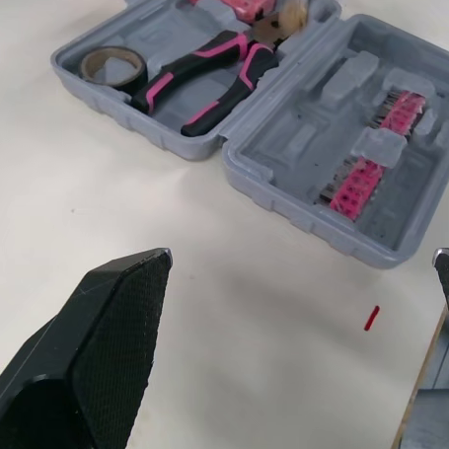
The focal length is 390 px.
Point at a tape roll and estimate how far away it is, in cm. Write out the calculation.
Position in the image: (97, 58)
Edges: (84, 57), (147, 76)
Apparent size = sqrt((147 - 84)^2 + (76 - 57)^2) = 66 px
Physical size ≈ 4.3 cm
Depth = focal length * physical size / apparent size = 390 * 4.3 / 66 = 25.4 cm
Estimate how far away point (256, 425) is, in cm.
16.8
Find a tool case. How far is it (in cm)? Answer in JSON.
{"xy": [285, 140], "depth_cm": 24.1}
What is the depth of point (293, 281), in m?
0.205
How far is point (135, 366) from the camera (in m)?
0.077
